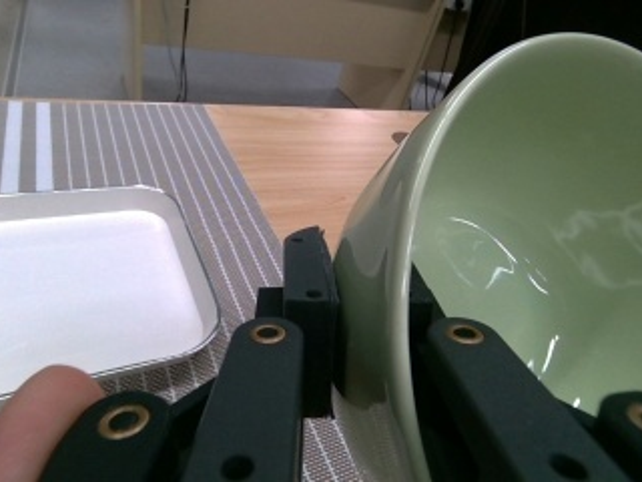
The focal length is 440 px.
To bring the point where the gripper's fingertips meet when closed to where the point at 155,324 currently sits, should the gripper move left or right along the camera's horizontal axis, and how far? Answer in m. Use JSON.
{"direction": "left", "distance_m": 0.101}

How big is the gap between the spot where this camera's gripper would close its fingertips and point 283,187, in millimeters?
286

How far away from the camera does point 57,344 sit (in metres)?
0.226

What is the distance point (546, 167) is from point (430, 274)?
56mm

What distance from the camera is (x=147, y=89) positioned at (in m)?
1.598

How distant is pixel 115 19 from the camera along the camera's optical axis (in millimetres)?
2410

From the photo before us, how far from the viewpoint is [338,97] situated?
2.338 metres

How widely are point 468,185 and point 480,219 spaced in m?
0.015

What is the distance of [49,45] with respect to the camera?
6.396 feet

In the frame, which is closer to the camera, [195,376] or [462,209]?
[462,209]

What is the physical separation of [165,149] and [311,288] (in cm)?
35.2

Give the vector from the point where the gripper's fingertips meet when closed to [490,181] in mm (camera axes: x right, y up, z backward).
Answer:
(58, 29, -50)

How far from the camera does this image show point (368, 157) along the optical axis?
47.7 cm

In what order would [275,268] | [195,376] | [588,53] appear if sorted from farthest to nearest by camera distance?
1. [275,268]
2. [195,376]
3. [588,53]

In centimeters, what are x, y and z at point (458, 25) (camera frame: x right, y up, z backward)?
(56.0, 88.3, -180.1)

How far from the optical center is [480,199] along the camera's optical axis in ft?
0.548

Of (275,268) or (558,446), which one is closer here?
(558,446)

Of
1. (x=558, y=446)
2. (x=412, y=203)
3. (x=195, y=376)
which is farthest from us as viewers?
(x=195, y=376)

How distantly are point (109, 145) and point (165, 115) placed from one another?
0.084 metres

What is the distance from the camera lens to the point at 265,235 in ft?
1.098

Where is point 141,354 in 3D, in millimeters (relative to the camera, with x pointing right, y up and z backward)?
(-98, -62, -233)

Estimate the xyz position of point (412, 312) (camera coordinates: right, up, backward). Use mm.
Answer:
(17, -13, -81)

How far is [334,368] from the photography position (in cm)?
8.9

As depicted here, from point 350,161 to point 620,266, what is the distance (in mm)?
325

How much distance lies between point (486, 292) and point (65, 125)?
0.384 metres

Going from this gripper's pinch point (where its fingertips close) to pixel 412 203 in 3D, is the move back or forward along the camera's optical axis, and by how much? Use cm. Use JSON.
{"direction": "back", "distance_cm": 3.9}

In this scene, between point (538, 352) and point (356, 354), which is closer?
point (356, 354)
